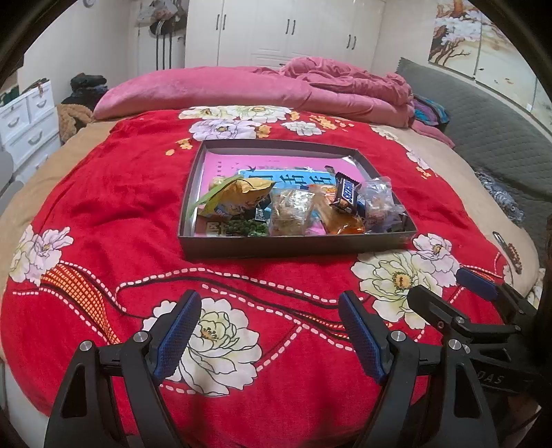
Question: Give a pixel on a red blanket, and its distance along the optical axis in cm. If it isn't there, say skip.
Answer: (x=114, y=192), 25.8 centimeters

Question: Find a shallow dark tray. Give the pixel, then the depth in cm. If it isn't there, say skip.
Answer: (x=296, y=246), 22.3 centimeters

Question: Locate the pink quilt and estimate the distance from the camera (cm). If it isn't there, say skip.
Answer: (x=262, y=90), 58.5 centimeters

